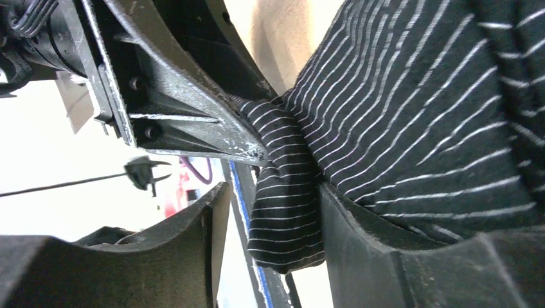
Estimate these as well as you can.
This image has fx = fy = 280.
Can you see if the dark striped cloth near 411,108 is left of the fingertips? No.
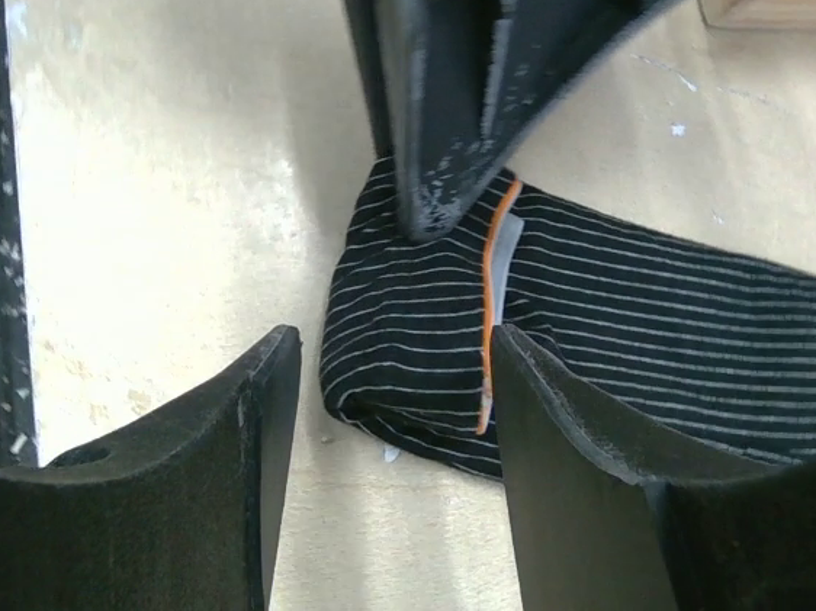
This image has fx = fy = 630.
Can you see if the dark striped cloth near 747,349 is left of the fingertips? No.
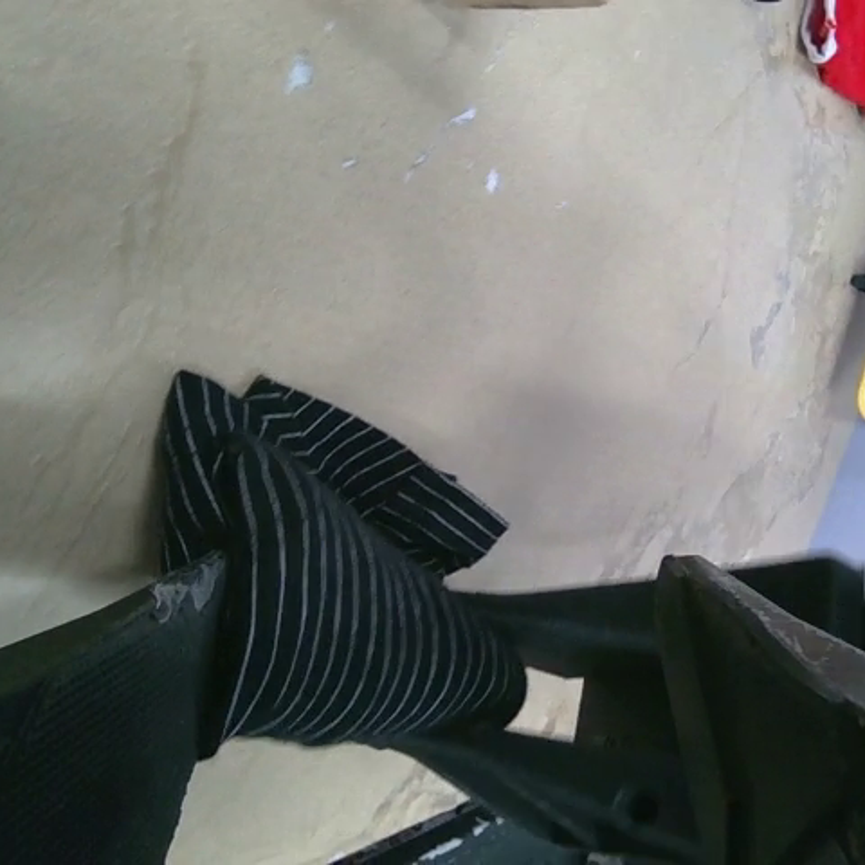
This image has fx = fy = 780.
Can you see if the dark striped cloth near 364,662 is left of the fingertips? Yes.
